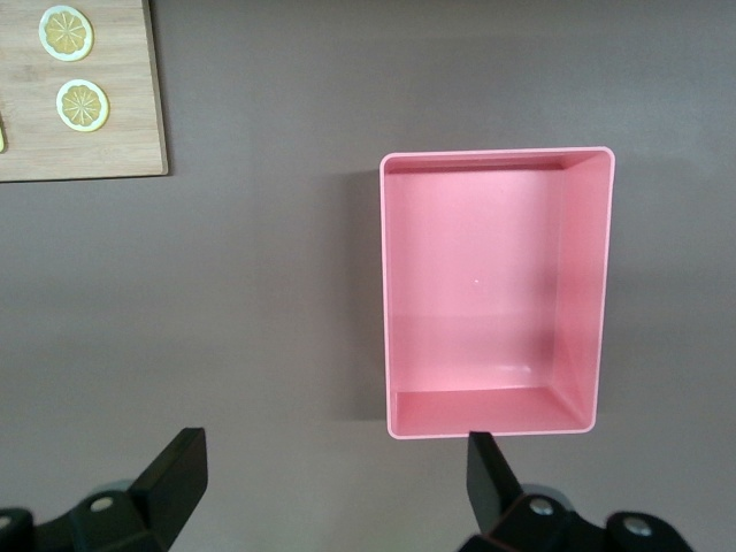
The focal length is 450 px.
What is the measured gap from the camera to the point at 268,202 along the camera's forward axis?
559 millimetres

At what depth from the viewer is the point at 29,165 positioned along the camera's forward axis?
0.54m

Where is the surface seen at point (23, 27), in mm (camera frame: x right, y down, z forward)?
(-397, -287, 507)

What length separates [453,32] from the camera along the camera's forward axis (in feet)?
1.70

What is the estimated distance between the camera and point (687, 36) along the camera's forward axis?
518 mm

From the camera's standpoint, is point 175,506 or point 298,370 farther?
point 298,370

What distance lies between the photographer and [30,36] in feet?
1.67

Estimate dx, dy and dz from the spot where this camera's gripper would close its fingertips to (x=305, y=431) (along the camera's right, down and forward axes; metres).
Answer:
(-0.081, 0.156, 0.459)

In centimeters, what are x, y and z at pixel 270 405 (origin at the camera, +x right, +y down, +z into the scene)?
(-13.8, 17.7, 61.5)

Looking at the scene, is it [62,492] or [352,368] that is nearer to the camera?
[352,368]

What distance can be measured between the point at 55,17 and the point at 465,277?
0.57 m

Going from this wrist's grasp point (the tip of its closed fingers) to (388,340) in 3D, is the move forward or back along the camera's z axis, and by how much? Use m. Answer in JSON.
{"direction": "forward", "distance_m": 0.332}

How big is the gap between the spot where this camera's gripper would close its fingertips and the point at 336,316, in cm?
42.7

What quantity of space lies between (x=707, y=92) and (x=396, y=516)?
69.3 centimetres

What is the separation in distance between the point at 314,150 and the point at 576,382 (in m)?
0.43

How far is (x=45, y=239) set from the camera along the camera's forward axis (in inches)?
22.39

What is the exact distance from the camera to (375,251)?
0.57m

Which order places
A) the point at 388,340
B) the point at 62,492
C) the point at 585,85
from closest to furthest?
the point at 388,340 < the point at 585,85 < the point at 62,492

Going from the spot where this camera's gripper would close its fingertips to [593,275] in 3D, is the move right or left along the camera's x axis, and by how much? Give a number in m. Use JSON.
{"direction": "right", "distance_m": 0.261}

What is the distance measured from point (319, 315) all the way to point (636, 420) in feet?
1.53

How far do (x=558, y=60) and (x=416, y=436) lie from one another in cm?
47.2

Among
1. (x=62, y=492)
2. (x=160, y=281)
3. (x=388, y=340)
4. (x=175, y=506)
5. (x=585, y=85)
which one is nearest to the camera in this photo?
(x=175, y=506)

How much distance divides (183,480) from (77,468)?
66.1cm

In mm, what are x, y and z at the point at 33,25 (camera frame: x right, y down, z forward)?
(-386, -289, 506)

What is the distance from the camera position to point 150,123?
52.8cm

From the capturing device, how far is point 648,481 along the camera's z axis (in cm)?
63.6

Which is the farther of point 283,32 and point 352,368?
point 352,368
